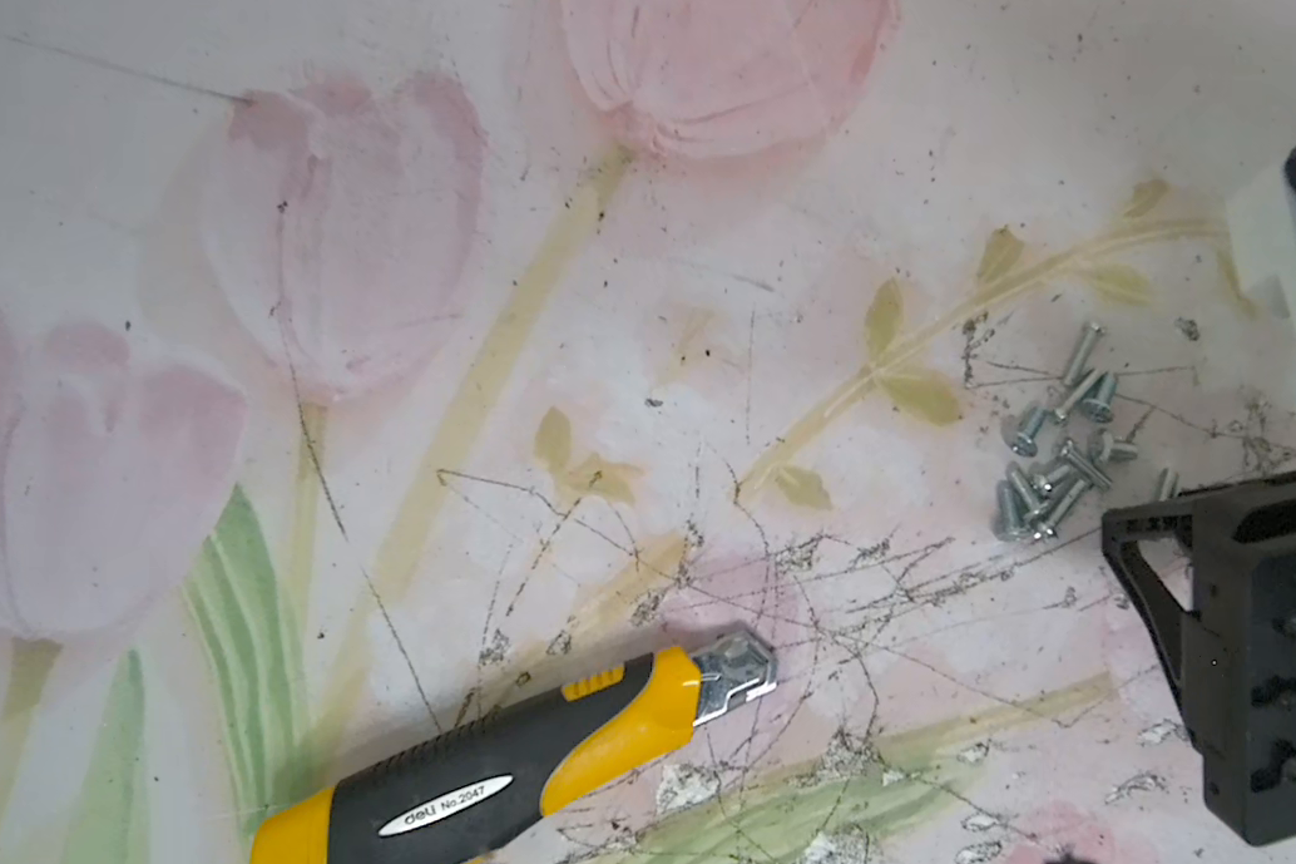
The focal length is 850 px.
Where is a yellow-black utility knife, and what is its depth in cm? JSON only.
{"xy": [444, 804], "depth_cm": 24.2}
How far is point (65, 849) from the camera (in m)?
0.25
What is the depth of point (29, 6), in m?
0.26
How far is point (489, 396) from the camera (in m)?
0.27
